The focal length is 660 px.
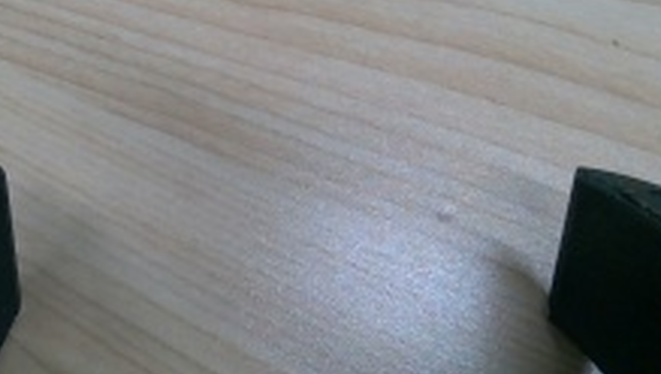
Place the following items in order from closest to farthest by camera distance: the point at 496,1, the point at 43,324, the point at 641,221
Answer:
the point at 641,221 → the point at 43,324 → the point at 496,1

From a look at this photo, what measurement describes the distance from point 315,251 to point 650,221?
0.210 ft

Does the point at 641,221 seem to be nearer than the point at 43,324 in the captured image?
Yes

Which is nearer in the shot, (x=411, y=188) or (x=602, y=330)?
(x=602, y=330)

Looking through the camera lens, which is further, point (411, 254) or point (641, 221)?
point (411, 254)

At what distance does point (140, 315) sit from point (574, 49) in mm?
117

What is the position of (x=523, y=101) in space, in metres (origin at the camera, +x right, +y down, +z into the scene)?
(0.043, -0.019, 0.156)

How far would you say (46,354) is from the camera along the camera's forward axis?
4.64 inches

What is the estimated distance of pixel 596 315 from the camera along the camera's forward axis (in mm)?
97

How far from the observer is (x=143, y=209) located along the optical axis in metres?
0.13

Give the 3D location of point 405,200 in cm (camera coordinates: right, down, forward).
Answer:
(1.5, 0.3, 14.2)

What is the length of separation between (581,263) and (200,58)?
3.69 inches

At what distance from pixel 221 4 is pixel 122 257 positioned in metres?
0.07

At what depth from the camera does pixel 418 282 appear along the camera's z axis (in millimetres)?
134

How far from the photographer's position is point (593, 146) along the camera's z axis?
0.15m

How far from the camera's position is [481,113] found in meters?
0.15

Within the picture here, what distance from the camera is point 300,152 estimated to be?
14.4cm

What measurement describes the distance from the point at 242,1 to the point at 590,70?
0.273 feet

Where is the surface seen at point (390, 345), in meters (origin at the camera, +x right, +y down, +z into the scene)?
(0.011, 0.030, 0.128)

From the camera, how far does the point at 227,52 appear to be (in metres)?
0.15

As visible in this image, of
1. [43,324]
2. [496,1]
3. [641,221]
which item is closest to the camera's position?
[641,221]

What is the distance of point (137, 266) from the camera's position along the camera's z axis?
0.13 metres
